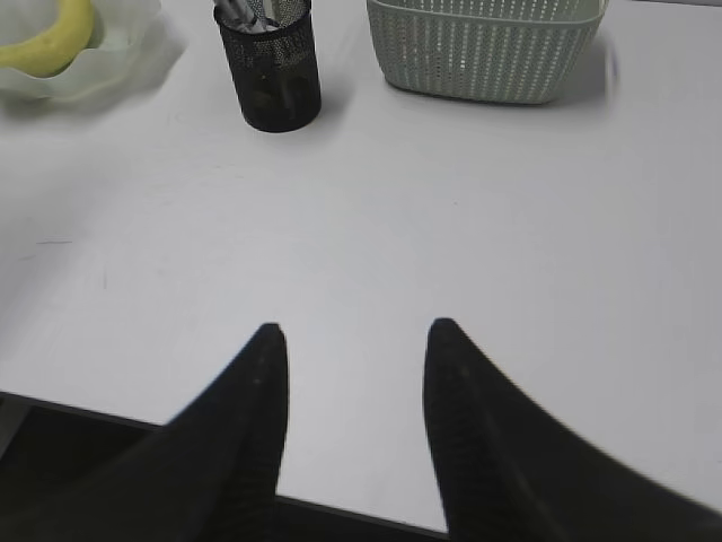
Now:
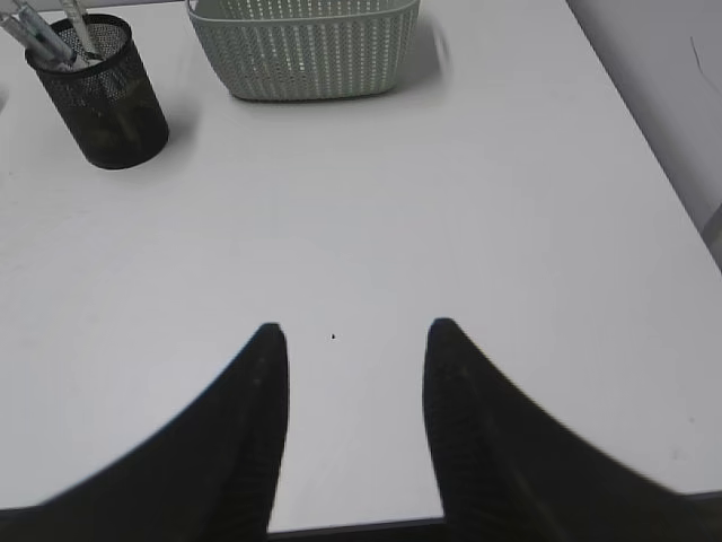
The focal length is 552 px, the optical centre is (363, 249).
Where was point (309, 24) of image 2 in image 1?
[481, 23]
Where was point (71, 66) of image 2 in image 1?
[250, 28]
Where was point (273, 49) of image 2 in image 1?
[439, 42]
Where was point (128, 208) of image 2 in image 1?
[270, 169]
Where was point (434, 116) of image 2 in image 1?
[589, 139]
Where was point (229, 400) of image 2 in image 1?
on the gripper
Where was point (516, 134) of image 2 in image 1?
[676, 175]
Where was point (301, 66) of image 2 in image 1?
[462, 63]
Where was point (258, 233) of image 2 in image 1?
[383, 219]
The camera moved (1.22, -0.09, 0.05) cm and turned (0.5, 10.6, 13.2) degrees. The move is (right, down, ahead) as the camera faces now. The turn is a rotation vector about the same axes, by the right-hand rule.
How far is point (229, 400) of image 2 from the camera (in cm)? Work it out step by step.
In image 1: it moves with the camera, so can't triangulate
Estimated depth ≈ 8.5 cm
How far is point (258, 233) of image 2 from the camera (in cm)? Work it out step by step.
In image 1: (383, 219)
Lens distortion: small
Corrected for the turn = (383, 219) rotated by (-0.5, -10.6, -13.2) degrees = (274, 231)
Disparity in x = 274 - 258 = 16 px
Pixels from centre = 274 - 363 = -89 px
Depth = (focal length * move right - pixels from centre * move ahead) / disparity = (552 * 1.22 - (-89) * 0.05) / 16 = (673.44 - (-4.45)) / 16 = 677.89 / 16 = 42.4 cm
